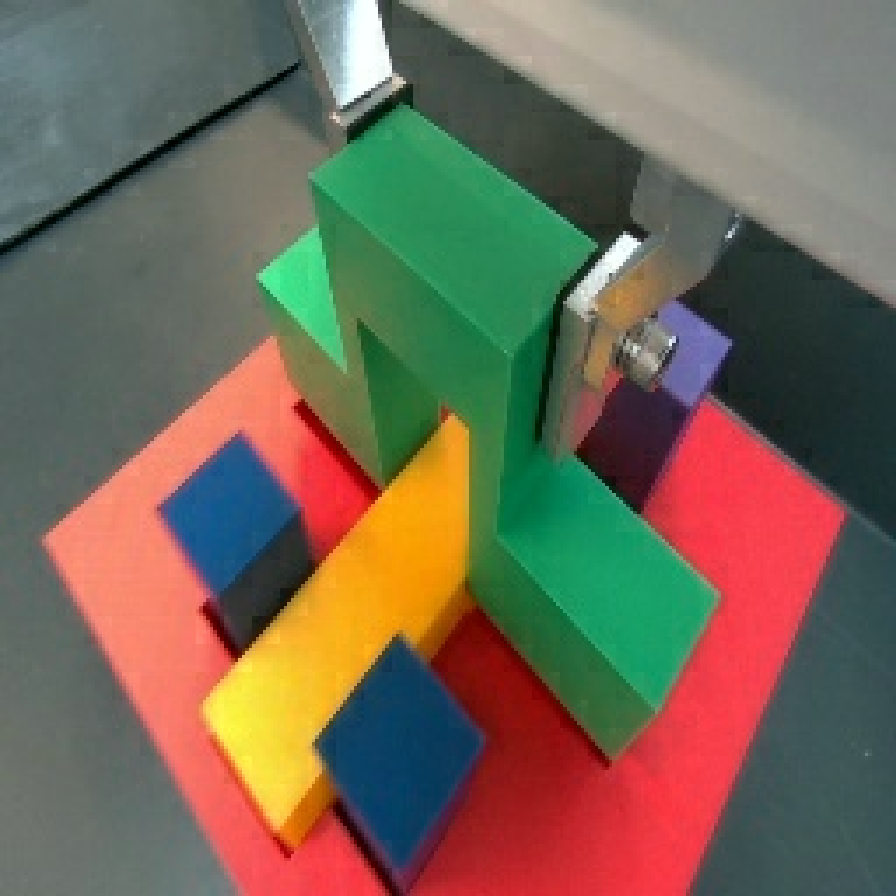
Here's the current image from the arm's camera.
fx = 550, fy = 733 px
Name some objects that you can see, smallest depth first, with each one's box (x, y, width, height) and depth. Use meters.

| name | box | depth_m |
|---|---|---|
| blue block | [315, 637, 168, 252] | 0.132 |
| blue block | [161, 434, 151, 217] | 0.156 |
| red square board | [46, 343, 798, 553] | 0.174 |
| yellow block | [203, 420, 269, 427] | 0.181 |
| purple block | [578, 301, 154, 210] | 0.200 |

